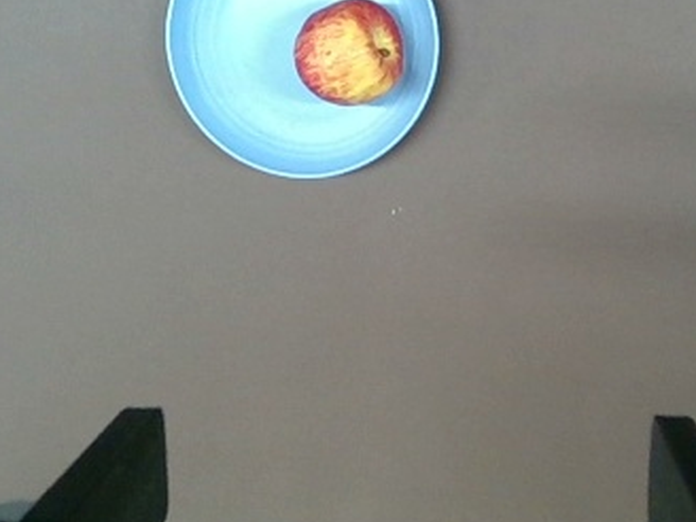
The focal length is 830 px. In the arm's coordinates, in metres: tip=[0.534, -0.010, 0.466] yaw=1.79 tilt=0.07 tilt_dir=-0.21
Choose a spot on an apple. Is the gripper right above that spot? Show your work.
Apple: at (349, 47)
Where the gripper would land: (464, 143)
Offset right in the picture ≈ -0.073 m
Offset up in the picture ≈ 0.075 m
Picture right, in the arm's axes = (cos(yaw), sin(yaw)) = (cos(1.79), sin(1.79)) = (-0.217, 0.976)
Picture up, in the arm's axes = (-sin(yaw), cos(yaw)) = (-0.976, -0.217)
Move = offset right × picture right + offset up × picture up = -0.073 × (-0.217, 0.976) + 0.075 × (-0.976, -0.217) = (-0.057, -0.088) m
Goal = tip + move = (0.534, -0.010) + (-0.057, -0.088) = (0.477, -0.098) m
Distance to move = √((-0.057)² + (-0.088)²) = 0.105 m
Lined up (within 0.02 m)? 0.105 ≥ 0.02, so no
